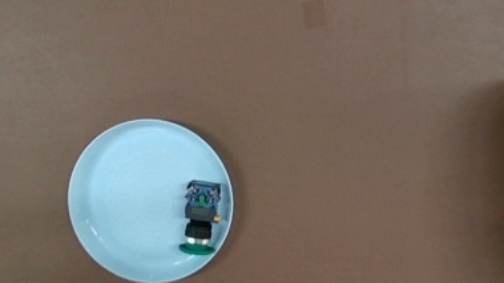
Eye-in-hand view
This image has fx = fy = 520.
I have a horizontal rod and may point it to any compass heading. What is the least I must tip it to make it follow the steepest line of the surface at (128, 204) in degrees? Approximately 1°
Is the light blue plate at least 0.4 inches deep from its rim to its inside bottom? Yes
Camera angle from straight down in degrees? Approximately 6°
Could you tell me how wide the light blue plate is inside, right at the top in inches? Approximately 6.8 inches
